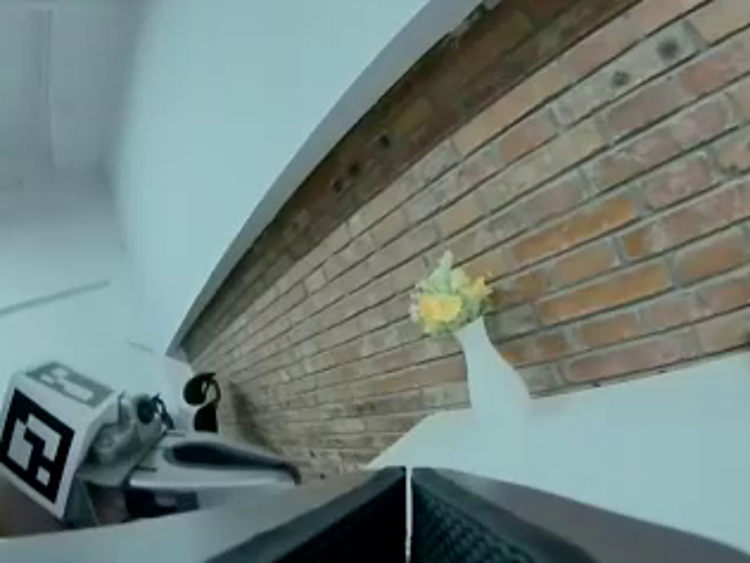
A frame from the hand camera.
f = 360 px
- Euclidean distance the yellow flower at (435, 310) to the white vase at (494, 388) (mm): 176
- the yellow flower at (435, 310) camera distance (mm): 538
